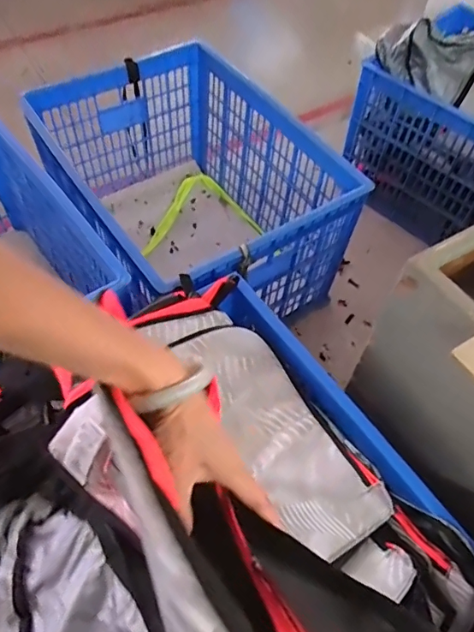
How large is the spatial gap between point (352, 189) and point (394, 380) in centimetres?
52.3

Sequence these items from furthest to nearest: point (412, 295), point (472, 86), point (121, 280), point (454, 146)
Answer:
point (472, 86), point (454, 146), point (121, 280), point (412, 295)

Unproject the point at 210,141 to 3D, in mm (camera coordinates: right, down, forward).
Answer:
(-95, -611, 1735)

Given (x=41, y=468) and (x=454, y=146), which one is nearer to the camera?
(x=41, y=468)

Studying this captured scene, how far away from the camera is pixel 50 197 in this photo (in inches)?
49.22

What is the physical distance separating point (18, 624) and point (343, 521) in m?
0.48

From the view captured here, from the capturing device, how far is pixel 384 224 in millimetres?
1662

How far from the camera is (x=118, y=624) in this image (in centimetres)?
44.8

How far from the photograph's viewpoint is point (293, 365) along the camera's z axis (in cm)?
97.6

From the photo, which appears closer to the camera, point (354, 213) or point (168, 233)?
point (354, 213)

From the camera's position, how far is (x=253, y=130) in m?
1.53

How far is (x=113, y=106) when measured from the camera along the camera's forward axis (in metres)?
1.51

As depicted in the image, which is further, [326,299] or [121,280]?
[326,299]

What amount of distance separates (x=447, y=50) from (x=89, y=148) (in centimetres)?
114.4

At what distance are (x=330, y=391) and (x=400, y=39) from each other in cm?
107.7

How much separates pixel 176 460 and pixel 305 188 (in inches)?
47.89

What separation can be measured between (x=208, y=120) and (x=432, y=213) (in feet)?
2.71

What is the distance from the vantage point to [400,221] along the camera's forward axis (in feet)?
6.00

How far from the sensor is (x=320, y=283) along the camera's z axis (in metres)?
1.51

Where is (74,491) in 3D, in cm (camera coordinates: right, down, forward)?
(-19.5, 21.2, 59.5)

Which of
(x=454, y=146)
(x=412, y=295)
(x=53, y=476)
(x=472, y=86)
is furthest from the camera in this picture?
(x=472, y=86)

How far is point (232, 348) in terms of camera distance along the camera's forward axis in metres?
0.96

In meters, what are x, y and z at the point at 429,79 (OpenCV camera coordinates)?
(0.579, -0.710, 1.485)
